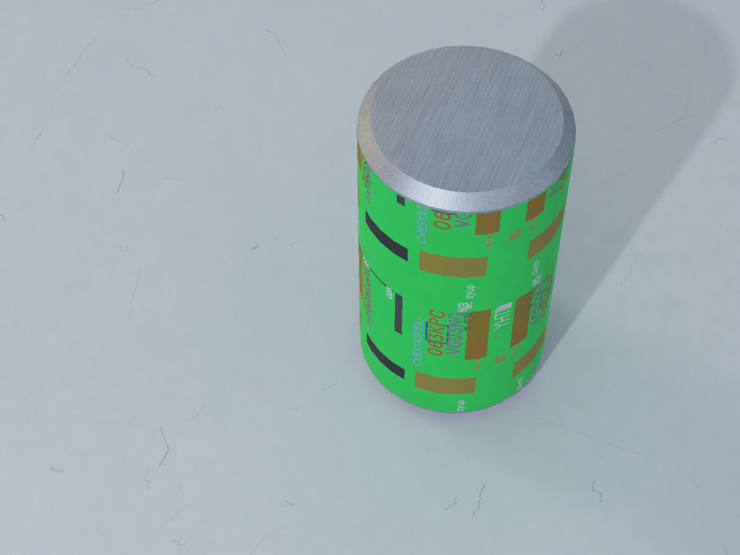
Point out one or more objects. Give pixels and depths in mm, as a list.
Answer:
- can [459,223]: 472 mm

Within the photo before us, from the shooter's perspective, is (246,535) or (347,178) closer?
(246,535)

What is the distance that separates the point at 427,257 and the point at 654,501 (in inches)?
4.97

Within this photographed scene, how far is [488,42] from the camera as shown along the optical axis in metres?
0.668

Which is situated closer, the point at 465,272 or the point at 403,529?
the point at 465,272

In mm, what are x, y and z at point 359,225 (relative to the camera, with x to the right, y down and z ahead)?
(-3, -17, 517)

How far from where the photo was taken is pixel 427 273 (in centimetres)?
49.5

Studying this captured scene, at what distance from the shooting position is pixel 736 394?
1.866ft

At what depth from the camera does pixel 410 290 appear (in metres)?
0.507

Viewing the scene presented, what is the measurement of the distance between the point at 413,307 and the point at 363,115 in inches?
2.61

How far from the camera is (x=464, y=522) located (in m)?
0.540

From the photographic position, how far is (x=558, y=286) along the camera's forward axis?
1.955 ft

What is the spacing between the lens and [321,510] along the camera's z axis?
1.781 feet

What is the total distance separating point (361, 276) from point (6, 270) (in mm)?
148

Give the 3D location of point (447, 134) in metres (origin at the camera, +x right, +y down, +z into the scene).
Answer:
(0.023, -0.042, 0.479)

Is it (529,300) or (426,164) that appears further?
(529,300)

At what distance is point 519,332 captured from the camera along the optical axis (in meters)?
0.530

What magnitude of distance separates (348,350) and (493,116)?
0.427ft
